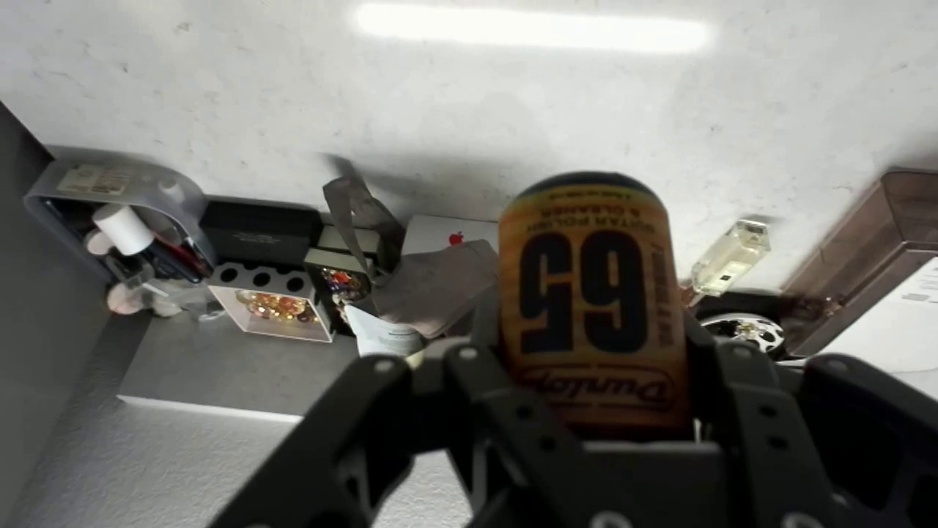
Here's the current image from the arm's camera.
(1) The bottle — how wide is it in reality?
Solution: 0.046 m
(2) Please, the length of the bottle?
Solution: 0.067 m
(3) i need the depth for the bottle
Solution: 0.130 m
